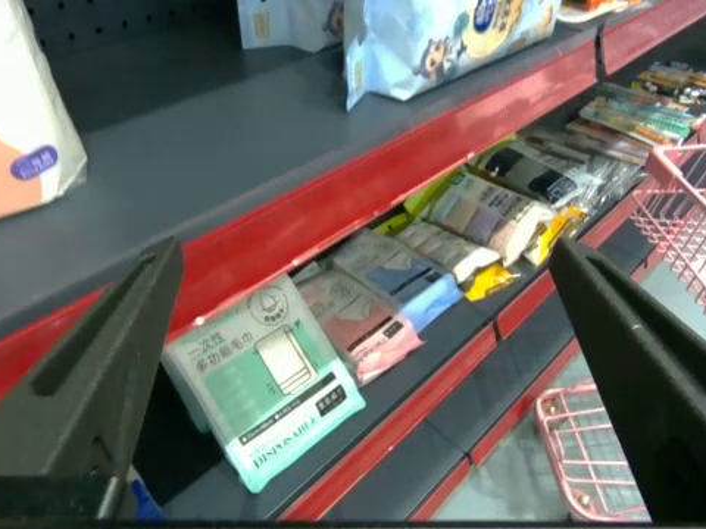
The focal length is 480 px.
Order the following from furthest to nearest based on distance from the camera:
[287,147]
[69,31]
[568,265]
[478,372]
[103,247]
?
[478,372], [69,31], [287,147], [103,247], [568,265]

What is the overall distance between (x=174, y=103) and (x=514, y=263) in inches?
25.18

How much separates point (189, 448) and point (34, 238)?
412 millimetres

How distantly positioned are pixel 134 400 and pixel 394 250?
711 millimetres

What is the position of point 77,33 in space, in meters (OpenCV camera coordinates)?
(-0.252, -0.212, 0.425)

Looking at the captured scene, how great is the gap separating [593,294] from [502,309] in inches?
26.91

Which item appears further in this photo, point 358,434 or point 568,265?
point 358,434

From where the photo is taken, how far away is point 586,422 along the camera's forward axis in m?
1.12

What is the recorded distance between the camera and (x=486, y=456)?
1036mm

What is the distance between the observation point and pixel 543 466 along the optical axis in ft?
3.57

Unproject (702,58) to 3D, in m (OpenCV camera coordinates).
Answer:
(1.038, -0.616, 1.464)

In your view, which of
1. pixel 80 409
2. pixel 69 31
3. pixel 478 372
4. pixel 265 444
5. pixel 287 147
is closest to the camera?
pixel 80 409

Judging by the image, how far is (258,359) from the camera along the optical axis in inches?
22.47

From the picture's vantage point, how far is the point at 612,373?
0.10m

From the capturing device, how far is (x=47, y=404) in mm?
73

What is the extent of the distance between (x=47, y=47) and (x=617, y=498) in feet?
4.06

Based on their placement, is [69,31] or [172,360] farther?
[172,360]

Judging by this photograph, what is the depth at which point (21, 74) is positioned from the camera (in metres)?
0.22

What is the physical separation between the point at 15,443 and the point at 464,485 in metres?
1.12

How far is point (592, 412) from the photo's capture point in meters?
1.12

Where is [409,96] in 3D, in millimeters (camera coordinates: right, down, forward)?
(40, -120, 346)

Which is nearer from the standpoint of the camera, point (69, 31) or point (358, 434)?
point (69, 31)

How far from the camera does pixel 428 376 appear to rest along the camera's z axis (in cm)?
67.3
